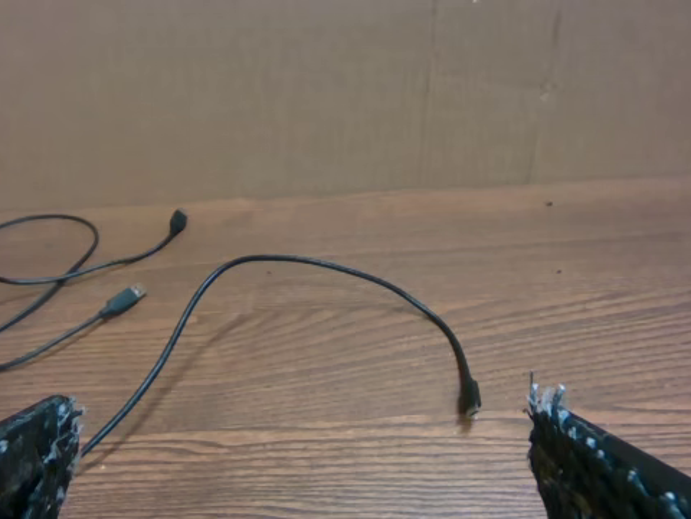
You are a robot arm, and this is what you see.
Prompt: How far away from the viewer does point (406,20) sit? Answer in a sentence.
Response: As far as I can tell, point (406,20) is 53.5 centimeters from the camera.

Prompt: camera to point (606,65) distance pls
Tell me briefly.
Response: The distance from the camera to point (606,65) is 58.4 centimeters.

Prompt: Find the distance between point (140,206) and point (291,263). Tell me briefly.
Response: The 3D distance between point (140,206) and point (291,263) comes to 26.1 centimeters.

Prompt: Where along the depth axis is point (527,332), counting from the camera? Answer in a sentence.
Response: Seen from the camera, point (527,332) lies at a depth of 37.8 centimeters.

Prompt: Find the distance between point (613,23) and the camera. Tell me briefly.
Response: Point (613,23) appears at a camera distance of 56.0 centimeters.

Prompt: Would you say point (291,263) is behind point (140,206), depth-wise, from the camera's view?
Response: no

